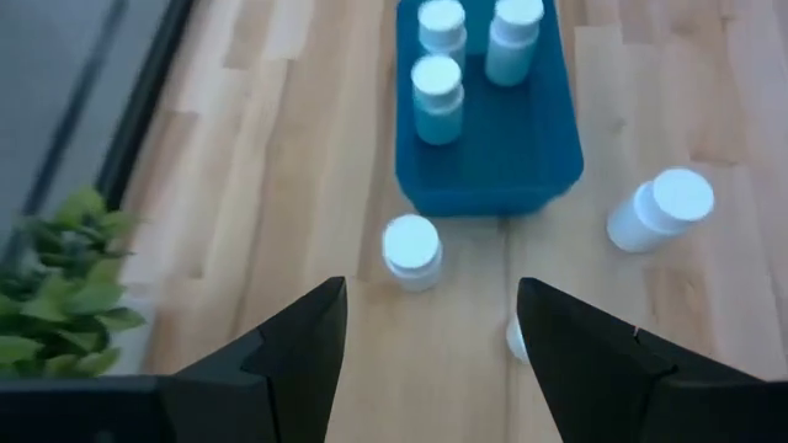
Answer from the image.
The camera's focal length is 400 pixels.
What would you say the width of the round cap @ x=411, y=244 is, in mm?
35 millimetres.
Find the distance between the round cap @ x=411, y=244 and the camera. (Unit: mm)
252 millimetres.
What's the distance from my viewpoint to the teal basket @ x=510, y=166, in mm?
339 millimetres.
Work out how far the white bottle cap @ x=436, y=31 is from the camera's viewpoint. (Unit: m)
0.304 metres.
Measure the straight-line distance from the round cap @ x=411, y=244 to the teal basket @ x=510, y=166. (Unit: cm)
13.7 centimetres.
